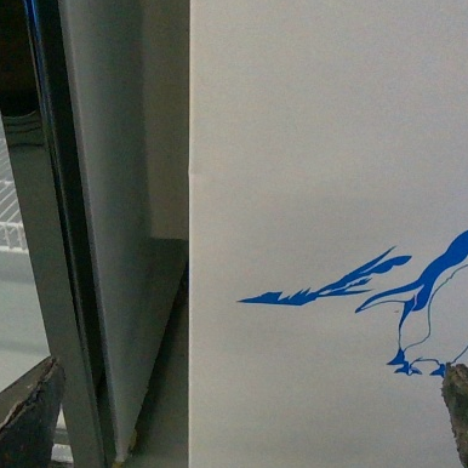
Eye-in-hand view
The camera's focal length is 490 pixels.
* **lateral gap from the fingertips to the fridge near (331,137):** Right by 5.9 cm
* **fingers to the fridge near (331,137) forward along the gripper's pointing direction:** 18.7 cm
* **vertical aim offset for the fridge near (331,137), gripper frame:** Up by 0.3 cm
